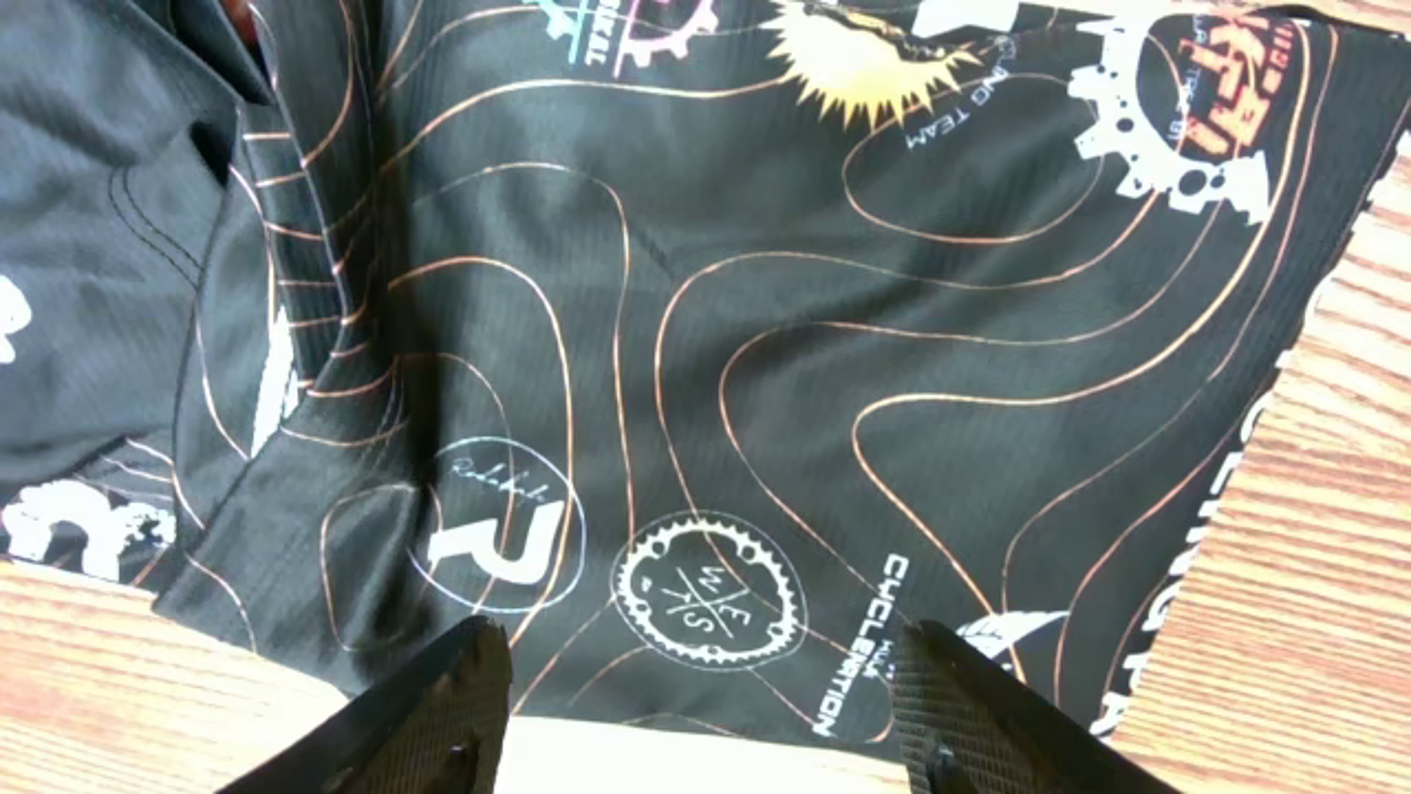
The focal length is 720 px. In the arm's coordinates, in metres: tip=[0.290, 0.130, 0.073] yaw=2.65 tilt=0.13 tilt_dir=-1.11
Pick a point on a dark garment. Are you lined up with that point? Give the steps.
Dark garment: at (693, 331)
Where the gripper would land: (731, 456)
Offset right in the image ≈ -0.008 m
Offset up in the image ≈ 0.026 m
Image right, in the arm's axes = (cos(yaw), sin(yaw)) = (cos(2.65), sin(2.65)) = (-0.882, 0.472)
Image up, in the arm's axes = (-sin(yaw), cos(yaw)) = (-0.472, -0.882)
Move = offset right × image right + offset up × image up = -0.008 × (-0.882, 0.472) + 0.026 × (-0.472, -0.882) = (-0.005, -0.027) m
Target = tip + move = (0.290, 0.130) + (-0.005, -0.027) = (0.285, 0.103) m
Distance to move = √((-0.005)² + (-0.027)²) = 0.027 m
Lined up (within 0.02 m)? 0.027 ≥ 0.02, so no
